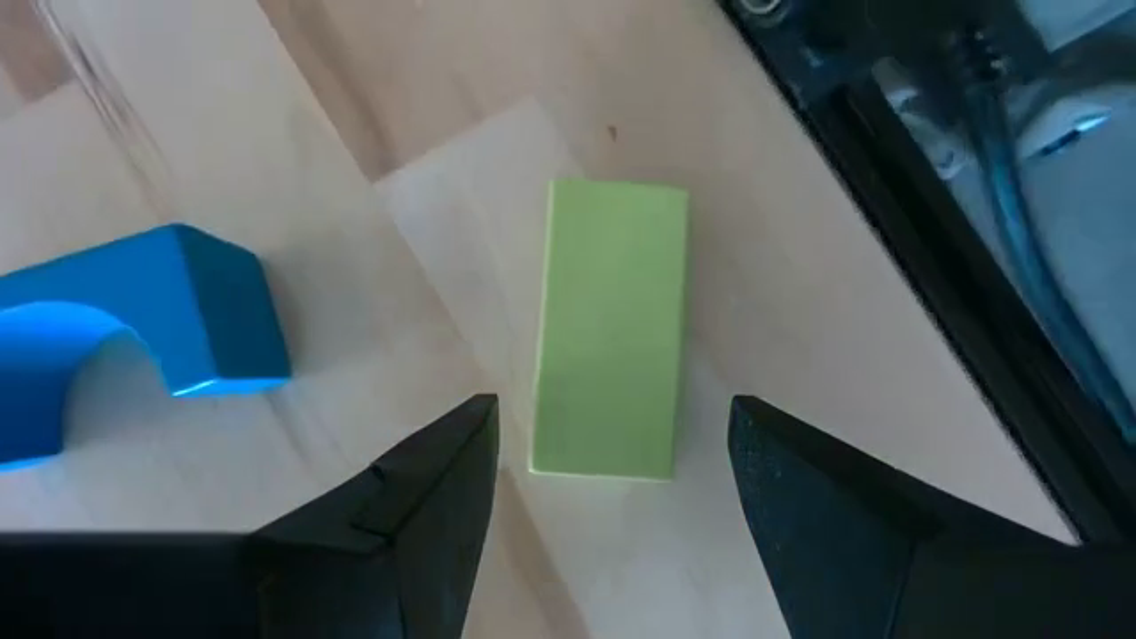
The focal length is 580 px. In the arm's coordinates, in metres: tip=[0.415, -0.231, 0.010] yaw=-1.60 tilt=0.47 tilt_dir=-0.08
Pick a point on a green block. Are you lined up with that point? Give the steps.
Green block: at (609, 362)
Going straight down, the gripper lands at: (623, 424)
Offset right in the picture ≈ -0.002 m
Offset up in the picture ≈ 0.012 m
Picture right, in the arm's axes = (cos(yaw), sin(yaw)) = (cos(-1.60), sin(-1.60)) = (-0.029, -1.000)
Picture up, in the arm's axes = (-sin(yaw), cos(yaw)) = (1.000, -0.029)
Move = offset right × picture right + offset up × picture up = -0.002 × (-0.029, -1.000) + 0.012 × (1.000, -0.029) = (0.012, 0.002) m
Target = tip + move = (0.415, -0.231) + (0.012, 0.002) = (0.427, -0.229) m
Distance to move = √(0.012² + 0.002²) = 0.012 m
Lined up (within 0.02 m)? 0.012 < 0.02, so yes
